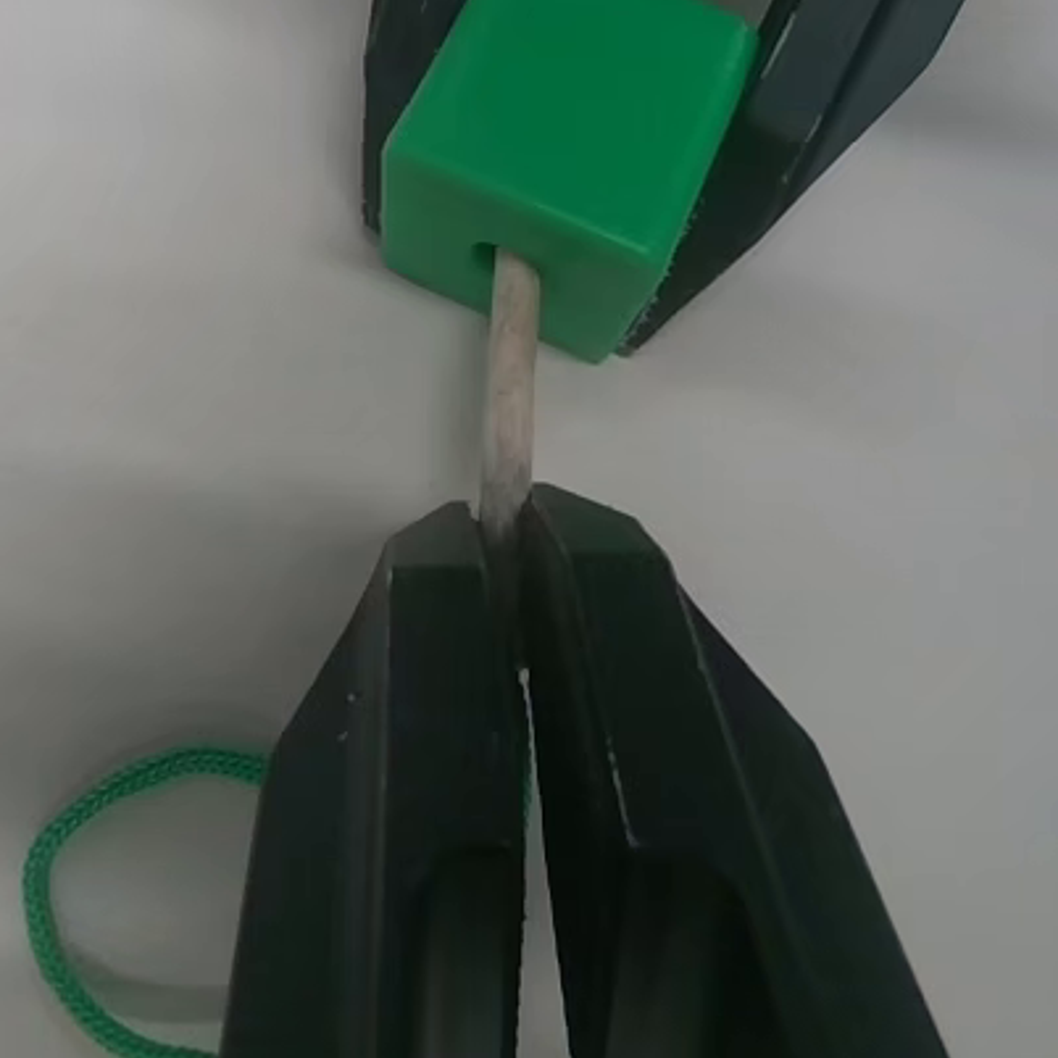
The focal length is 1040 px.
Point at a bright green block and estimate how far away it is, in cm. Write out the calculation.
Location: (556, 135)
Edge pixels: (425, 80), (691, 202)
Span in the image = √((691 − 425)² + (202 − 80)²) = 293 px
Actual span ≈ 2.8 cm
Depth = focal length × actual span ÷ span in the image = 1040 × 2.8 ÷ 293 = 9.9 cm
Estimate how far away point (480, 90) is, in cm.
10.1
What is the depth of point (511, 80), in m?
0.101
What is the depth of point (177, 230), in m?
0.123
